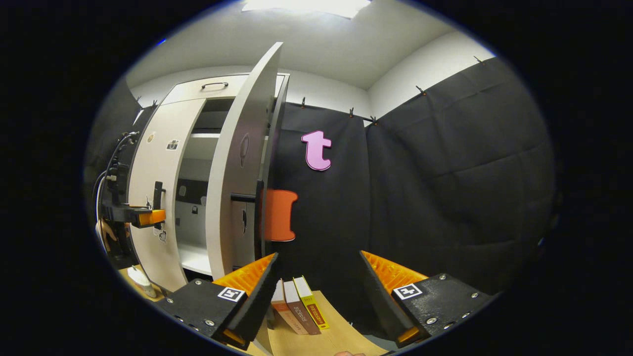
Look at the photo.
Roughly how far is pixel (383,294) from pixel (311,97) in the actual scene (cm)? Approximately 205.7 centimeters
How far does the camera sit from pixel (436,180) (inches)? Approximately 24.3 inches
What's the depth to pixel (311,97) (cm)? Approximately 169.4 centimeters
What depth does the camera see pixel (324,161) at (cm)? Approximately 101.6 centimeters
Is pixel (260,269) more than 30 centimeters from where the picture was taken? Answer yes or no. No
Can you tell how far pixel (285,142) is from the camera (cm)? Approximately 96.1 centimeters
